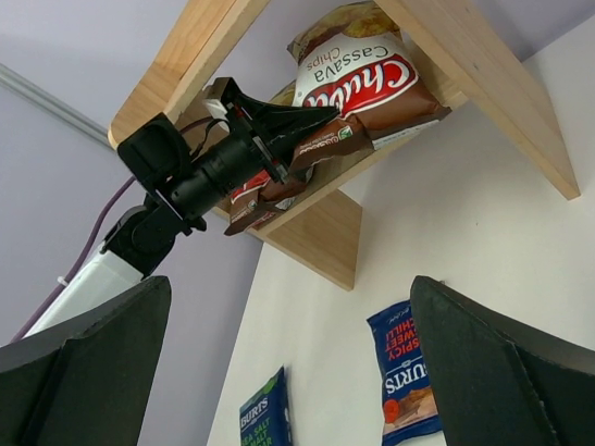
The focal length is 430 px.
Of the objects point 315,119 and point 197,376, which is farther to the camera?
point 197,376

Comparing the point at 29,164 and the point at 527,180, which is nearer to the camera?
the point at 527,180

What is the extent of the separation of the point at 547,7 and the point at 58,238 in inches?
39.84

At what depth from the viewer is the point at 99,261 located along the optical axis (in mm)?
438

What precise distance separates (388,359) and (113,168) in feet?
2.68

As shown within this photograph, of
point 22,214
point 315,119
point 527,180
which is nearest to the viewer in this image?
point 315,119

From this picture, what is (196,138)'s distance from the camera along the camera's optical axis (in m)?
0.61

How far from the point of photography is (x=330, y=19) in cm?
51.4

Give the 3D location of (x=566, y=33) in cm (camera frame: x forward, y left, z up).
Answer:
(67.9, -42.8, 30.2)

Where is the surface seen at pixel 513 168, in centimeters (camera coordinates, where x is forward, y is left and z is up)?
(61.7, -31.3, 7.9)

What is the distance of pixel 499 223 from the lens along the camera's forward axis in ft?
1.93

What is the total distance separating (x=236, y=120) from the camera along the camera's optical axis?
0.48 metres

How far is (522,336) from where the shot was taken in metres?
0.09

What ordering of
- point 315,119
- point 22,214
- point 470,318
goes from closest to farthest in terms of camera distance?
point 470,318, point 315,119, point 22,214

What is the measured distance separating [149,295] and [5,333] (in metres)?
0.85

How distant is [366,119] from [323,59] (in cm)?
9.8

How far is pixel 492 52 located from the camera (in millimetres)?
507

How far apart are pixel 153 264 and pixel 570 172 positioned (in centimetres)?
50.8

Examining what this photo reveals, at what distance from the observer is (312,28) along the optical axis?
0.52m

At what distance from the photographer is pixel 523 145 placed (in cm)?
46.9

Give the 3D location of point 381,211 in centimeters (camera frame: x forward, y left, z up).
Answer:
(82.9, -16.2, 2.2)

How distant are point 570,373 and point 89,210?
3.449ft

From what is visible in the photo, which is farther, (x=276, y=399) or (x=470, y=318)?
(x=276, y=399)
